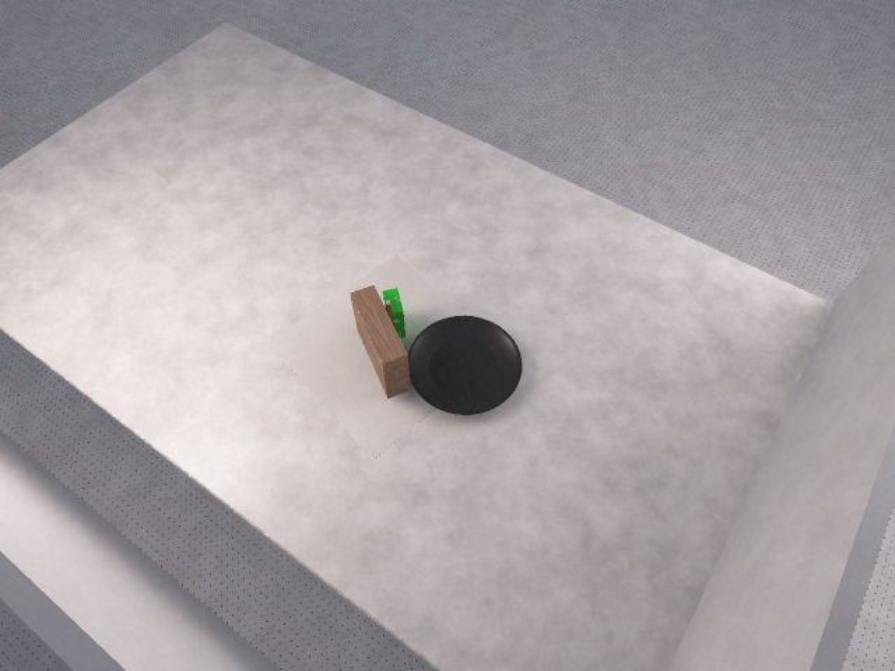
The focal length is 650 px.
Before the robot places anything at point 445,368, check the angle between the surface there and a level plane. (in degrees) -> 0°
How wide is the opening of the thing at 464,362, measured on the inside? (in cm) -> 19.9 centimetres
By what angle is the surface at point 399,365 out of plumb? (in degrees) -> 1°
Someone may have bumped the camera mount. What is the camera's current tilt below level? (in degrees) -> 57°
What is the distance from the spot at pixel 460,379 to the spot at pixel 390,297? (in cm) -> 19.1 centimetres
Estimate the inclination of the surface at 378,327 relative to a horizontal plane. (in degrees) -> 0°
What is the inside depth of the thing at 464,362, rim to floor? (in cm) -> 1.9 centimetres
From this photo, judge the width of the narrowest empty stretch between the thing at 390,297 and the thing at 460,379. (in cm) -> 2.4 centimetres
